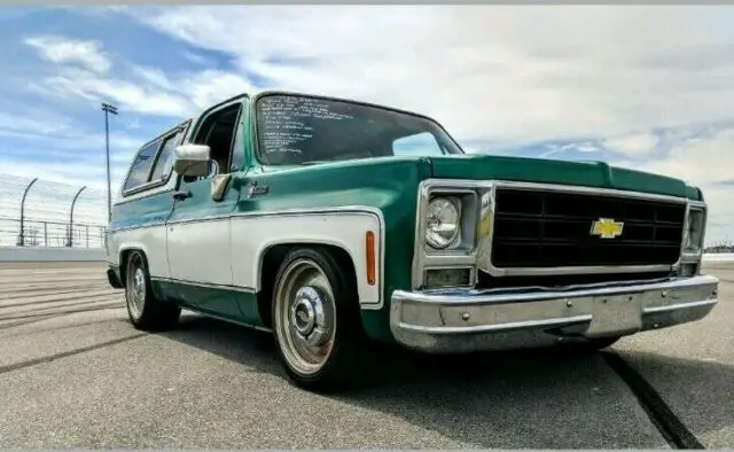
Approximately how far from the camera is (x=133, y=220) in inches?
240

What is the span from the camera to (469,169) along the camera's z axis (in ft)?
9.77

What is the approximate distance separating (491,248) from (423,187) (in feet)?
1.41

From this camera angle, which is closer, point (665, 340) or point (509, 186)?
point (509, 186)

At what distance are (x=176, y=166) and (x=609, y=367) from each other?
3.00 meters

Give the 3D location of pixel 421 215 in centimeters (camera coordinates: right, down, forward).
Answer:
(24, -5, 288)

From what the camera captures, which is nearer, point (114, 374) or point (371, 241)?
point (371, 241)

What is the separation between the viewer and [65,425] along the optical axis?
299 cm

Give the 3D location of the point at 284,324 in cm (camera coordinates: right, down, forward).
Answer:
(-46, 55, 375)

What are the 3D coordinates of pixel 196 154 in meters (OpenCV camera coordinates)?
(-1.09, -0.46, 4.24)

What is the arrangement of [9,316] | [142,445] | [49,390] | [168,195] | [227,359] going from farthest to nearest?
[9,316]
[168,195]
[227,359]
[49,390]
[142,445]

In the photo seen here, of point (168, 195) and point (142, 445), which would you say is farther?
point (168, 195)

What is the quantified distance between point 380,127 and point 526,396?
2.13 m

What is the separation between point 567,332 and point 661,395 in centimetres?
72

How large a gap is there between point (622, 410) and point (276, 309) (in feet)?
6.11

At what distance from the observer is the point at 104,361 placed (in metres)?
4.39

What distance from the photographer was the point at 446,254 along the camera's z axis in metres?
2.95

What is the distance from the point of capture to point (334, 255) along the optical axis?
3.35 m

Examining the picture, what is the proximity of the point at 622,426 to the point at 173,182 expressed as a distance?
380cm

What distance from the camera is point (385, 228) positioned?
9.72ft

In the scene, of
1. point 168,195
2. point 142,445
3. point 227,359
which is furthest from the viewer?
point 168,195

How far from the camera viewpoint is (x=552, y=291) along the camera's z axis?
3090mm

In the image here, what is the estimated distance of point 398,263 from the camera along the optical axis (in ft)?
9.62
